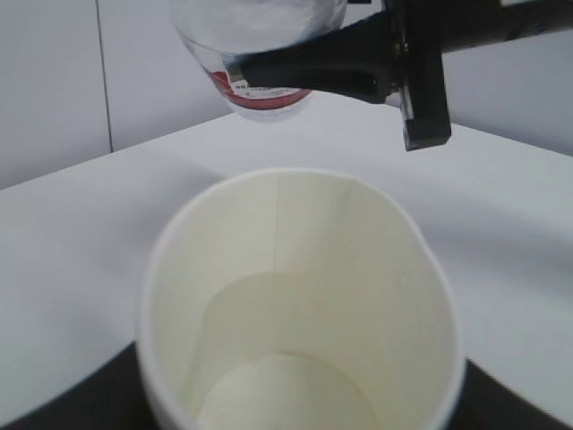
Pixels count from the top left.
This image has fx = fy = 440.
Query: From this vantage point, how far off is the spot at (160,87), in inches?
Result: 17.9 inches
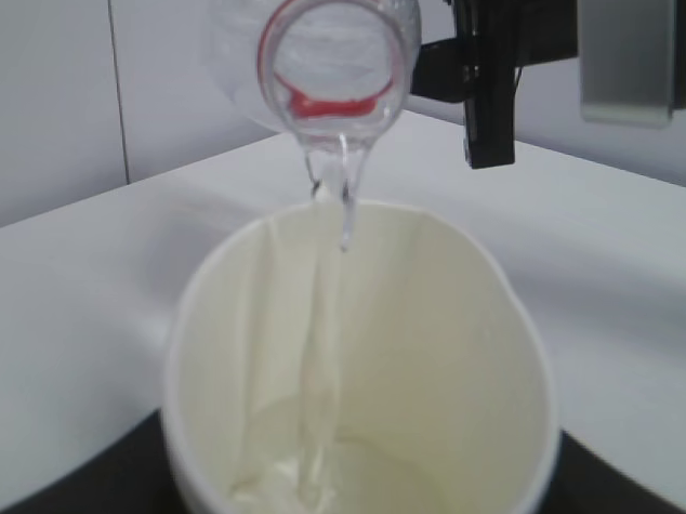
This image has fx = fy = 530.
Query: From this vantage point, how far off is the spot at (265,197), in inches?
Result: 16.5 inches
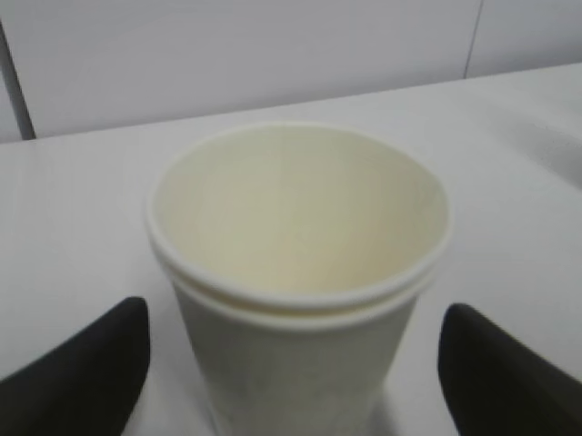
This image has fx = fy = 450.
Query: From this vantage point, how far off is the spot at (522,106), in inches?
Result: 15.1 inches
